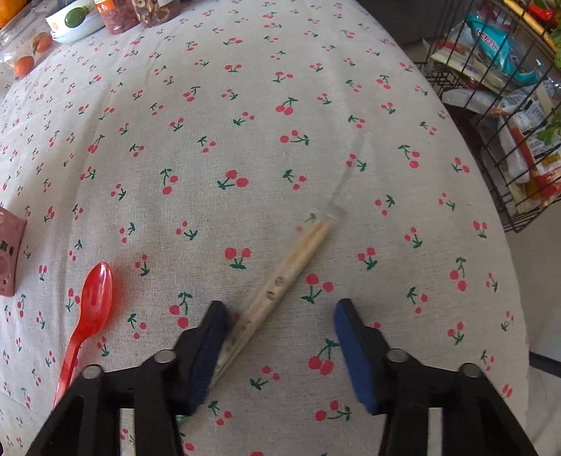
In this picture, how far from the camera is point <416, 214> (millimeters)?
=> About 133 mm
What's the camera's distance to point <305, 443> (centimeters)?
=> About 9.6 cm
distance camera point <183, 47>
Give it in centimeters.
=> About 18.6 cm
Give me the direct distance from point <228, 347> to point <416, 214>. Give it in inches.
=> About 4.9 in
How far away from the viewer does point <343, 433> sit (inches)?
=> About 3.8 in
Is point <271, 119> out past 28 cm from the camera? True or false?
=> False
